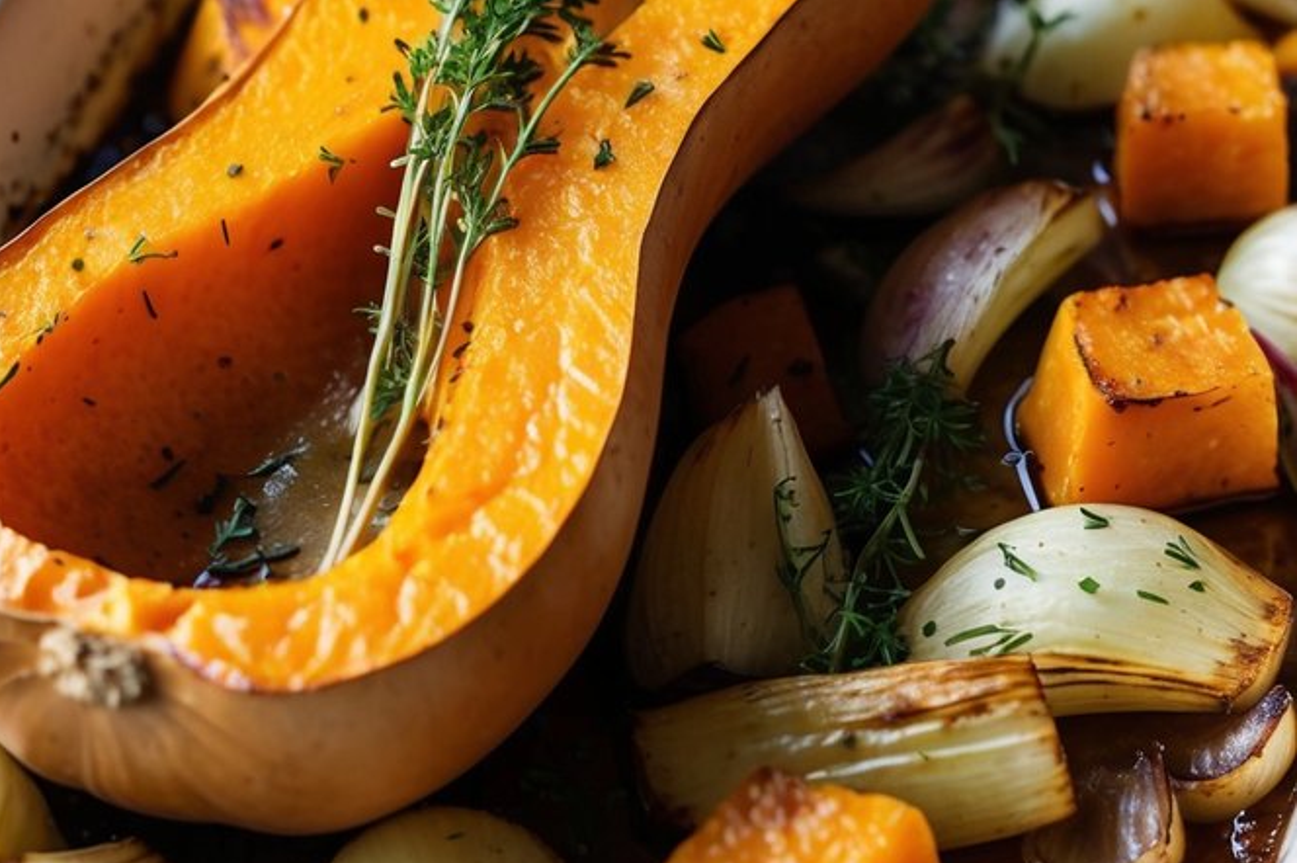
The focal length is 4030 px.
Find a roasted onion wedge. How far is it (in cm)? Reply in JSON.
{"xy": [874, 744], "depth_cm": 56.0}
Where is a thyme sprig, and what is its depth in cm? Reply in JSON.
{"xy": [495, 84], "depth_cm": 60.5}
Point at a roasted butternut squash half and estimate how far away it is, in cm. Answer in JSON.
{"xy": [286, 233], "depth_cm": 60.4}
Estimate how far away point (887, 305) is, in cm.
64.7
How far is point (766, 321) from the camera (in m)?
0.632
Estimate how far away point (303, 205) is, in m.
0.604
